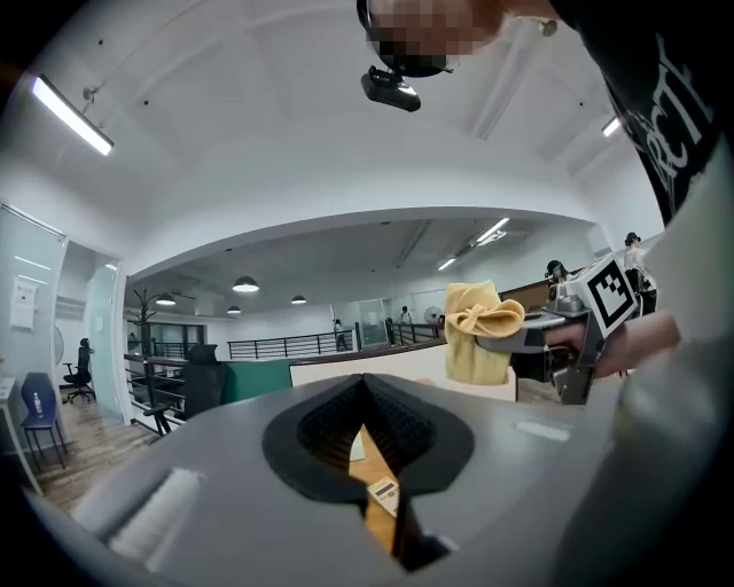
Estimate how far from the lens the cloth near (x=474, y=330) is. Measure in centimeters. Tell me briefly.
Somewhere near 19cm.
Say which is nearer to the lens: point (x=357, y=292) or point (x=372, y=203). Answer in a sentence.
It's point (x=372, y=203).
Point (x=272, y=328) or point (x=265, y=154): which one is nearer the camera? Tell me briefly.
Going with point (x=265, y=154).
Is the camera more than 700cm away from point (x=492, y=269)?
nope
